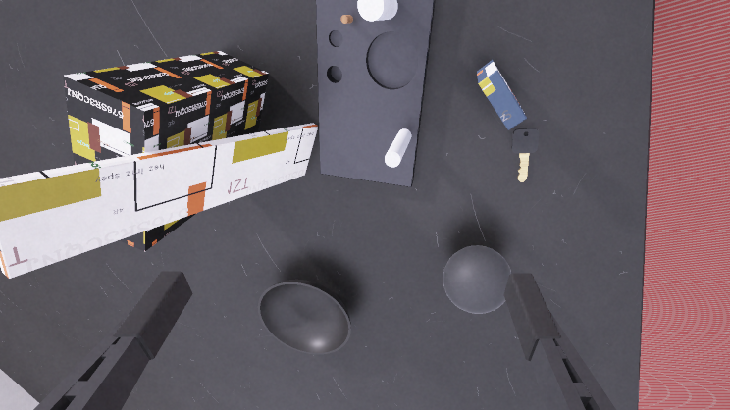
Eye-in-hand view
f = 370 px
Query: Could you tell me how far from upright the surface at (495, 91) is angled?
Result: Around 90°
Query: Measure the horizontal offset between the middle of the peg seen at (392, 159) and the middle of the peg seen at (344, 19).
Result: Around 9.9 cm
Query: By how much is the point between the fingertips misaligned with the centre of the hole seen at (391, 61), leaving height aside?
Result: Around 4.8 cm
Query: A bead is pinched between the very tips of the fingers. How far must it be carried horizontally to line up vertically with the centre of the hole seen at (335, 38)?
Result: Around 9.1 cm
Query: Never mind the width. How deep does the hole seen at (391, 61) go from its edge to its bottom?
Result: Around 0.7 cm
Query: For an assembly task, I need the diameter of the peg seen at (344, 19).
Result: Around 0.5 cm
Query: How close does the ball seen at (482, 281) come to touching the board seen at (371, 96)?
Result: Around 7.8 cm
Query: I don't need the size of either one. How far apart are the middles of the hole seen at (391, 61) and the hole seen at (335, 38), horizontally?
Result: Around 4.8 cm
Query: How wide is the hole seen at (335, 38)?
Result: Around 1.2 cm
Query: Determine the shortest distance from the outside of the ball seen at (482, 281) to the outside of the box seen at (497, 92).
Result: Around 12.1 cm
